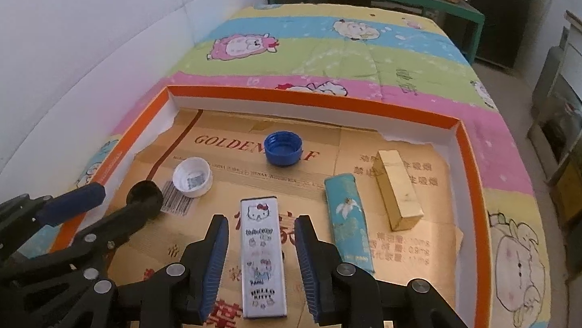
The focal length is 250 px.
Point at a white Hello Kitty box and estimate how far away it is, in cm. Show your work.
Position in the image: (263, 257)
Edges: (240, 258), (283, 256)
Size in pixels = sqrt((283 - 240)**2 + (258 - 256)**2) = 43 px
True size ~ 2.5 cm
Depth = focal length * true size / size in pixels = 250 * 2.5 / 43 = 14.5 cm
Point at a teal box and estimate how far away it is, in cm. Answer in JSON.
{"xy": [348, 224], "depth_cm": 14.4}
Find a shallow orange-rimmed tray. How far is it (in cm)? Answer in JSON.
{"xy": [465, 139], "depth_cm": 15.5}
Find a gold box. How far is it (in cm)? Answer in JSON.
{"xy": [397, 190], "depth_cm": 14.9}
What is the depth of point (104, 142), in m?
0.26
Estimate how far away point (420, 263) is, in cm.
13.0
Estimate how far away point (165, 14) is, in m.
0.34
